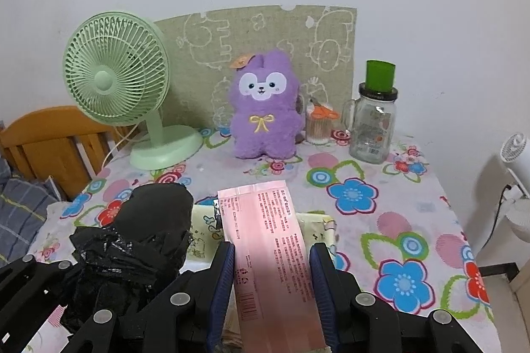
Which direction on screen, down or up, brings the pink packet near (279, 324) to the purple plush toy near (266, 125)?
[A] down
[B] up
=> B
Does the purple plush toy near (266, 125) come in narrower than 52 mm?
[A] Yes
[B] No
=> B
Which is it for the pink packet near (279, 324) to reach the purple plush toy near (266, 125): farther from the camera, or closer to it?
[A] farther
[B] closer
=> A
